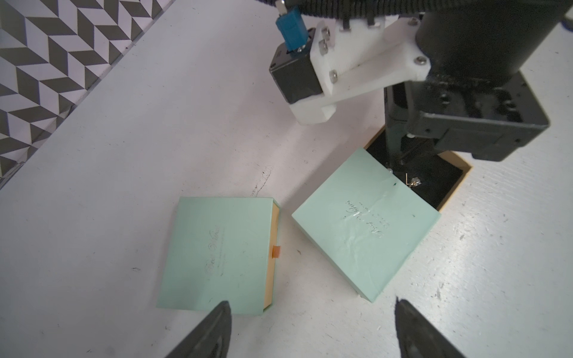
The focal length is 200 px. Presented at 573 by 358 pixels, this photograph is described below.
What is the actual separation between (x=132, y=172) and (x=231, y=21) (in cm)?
25.0

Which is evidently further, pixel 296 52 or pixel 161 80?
pixel 161 80

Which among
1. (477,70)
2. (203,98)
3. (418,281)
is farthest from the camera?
(203,98)

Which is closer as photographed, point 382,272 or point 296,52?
point 296,52

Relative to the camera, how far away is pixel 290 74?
125 mm

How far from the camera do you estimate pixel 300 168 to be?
0.738 feet

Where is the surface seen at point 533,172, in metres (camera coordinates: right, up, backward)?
(0.243, 0.013, -0.204)

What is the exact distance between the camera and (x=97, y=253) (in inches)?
8.62

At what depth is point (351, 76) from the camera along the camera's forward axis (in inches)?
4.74

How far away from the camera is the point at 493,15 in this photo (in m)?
0.081

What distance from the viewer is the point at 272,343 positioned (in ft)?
0.592

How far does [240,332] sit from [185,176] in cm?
16.6

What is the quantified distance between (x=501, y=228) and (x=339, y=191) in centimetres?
16.3

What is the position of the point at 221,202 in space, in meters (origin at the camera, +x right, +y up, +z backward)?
(-0.068, -0.015, -0.182)

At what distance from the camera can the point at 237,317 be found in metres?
0.188

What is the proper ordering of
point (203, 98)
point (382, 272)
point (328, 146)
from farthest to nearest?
point (203, 98)
point (328, 146)
point (382, 272)

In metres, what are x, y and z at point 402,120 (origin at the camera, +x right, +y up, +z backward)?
(0.065, 0.037, -0.123)

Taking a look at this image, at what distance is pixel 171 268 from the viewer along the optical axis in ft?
0.552

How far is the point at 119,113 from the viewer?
0.897ft

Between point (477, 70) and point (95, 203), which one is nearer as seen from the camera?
point (477, 70)

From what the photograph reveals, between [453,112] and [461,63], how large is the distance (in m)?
0.024

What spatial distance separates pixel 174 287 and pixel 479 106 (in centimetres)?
22.9

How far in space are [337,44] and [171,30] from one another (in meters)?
0.329
